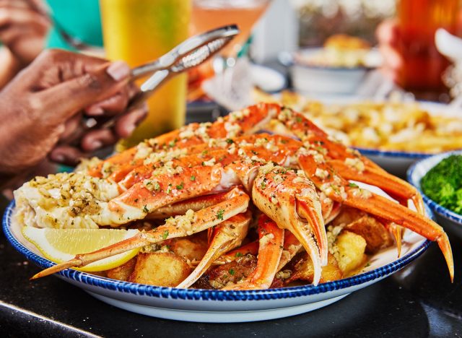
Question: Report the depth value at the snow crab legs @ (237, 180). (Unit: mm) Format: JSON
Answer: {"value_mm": 544}

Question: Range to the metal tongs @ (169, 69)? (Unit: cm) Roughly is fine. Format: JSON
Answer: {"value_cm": 70}

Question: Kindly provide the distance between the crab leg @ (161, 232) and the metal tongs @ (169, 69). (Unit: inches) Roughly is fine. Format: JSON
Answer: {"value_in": 9}

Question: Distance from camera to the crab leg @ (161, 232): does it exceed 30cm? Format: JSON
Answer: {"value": true}

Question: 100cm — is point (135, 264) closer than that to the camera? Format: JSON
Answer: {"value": true}

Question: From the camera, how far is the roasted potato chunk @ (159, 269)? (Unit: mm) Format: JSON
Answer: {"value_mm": 517}

